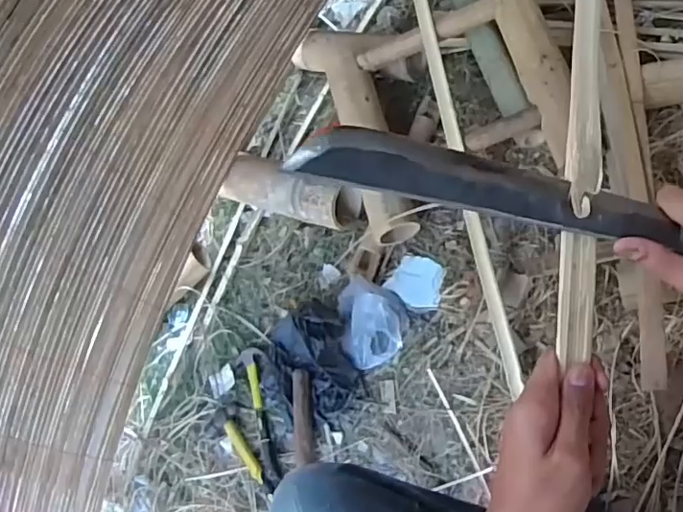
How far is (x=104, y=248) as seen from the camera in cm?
101.9

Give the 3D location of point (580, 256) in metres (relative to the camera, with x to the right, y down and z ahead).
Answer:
(0.157, 0.001, 0.368)

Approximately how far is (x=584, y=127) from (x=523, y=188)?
66mm

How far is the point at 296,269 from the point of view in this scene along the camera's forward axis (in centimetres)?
120.1

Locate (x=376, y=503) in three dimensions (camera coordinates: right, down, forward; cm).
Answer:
(1.6, 19.6, 44.3)

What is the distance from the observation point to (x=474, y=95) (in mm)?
1100

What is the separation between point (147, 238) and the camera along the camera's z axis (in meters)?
1.090

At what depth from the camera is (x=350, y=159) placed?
0.384m

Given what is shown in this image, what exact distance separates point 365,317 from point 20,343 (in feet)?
2.050

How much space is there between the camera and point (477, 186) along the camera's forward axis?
0.369 m

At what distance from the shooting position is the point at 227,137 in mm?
1168

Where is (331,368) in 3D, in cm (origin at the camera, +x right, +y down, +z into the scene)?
(-2.4, 19.2, 101.6)

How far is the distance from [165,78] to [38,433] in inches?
26.87

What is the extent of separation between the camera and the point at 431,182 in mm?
373

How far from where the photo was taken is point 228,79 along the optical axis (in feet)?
3.629
